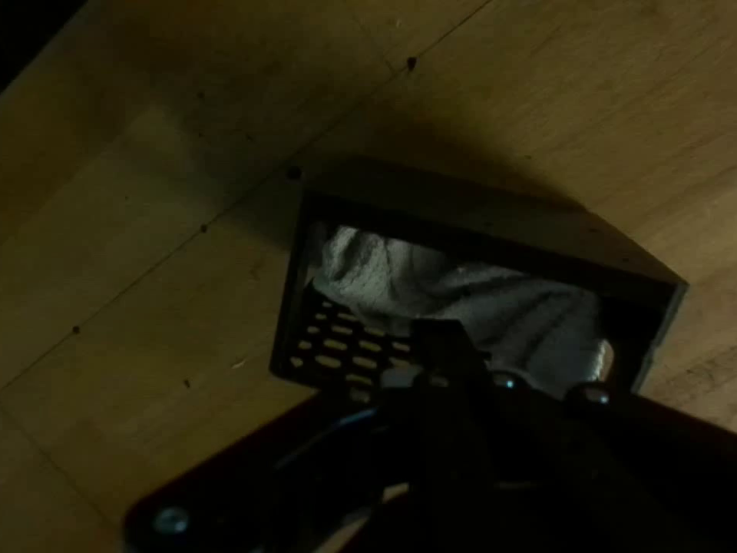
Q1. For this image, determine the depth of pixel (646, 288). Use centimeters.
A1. 19.2 cm.

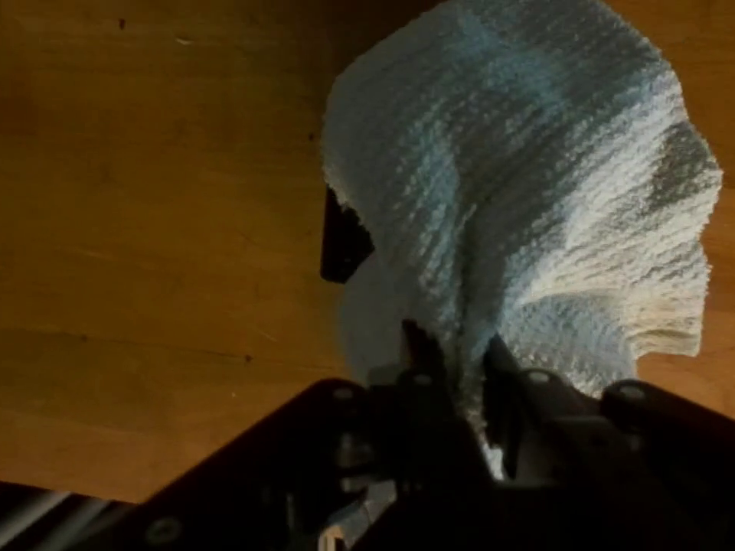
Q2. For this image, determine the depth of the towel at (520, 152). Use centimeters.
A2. 15.3 cm.

